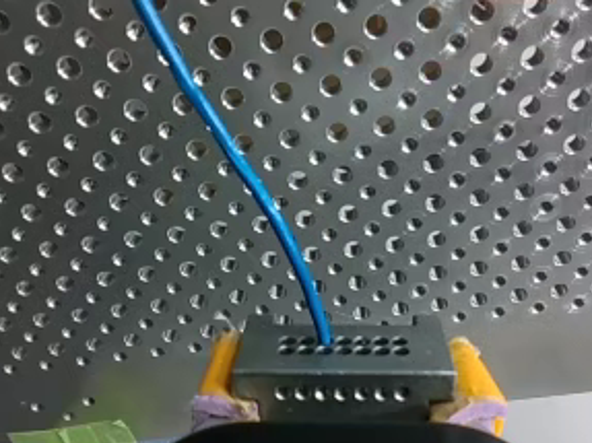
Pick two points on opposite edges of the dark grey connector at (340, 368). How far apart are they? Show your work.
Physical span ~ 3.7 cm
Edges: (234, 368), (452, 368)
Apparent span = 452 - 234 = 218 px
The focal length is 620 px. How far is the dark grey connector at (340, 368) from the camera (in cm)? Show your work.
Depth = focal length * physical span / apparent span = 620 * 3.7 / 218 = 10.5 cm
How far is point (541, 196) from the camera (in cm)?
28.3
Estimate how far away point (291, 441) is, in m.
0.08
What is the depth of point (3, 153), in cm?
26.2
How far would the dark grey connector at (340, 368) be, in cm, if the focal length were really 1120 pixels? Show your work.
Depth = focal length * physical span / apparent span = 1120 * 3.7 / 218 = 19.0 cm
